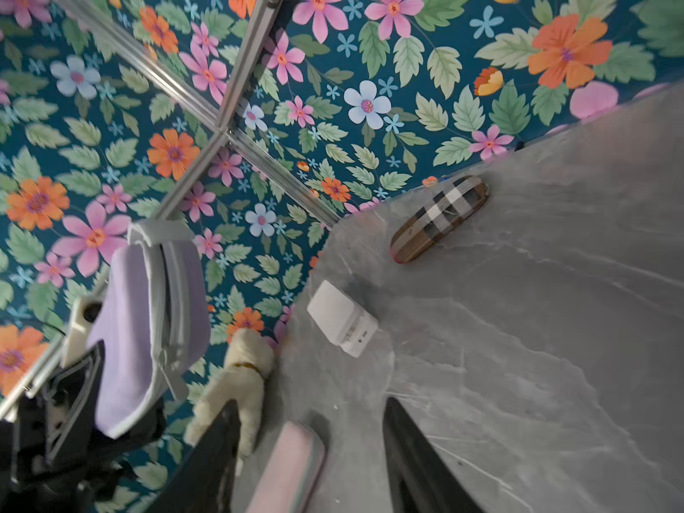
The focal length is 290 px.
how far is the white box located at 340,317 away from the gripper tips
(in centimeters)
35 centimetres
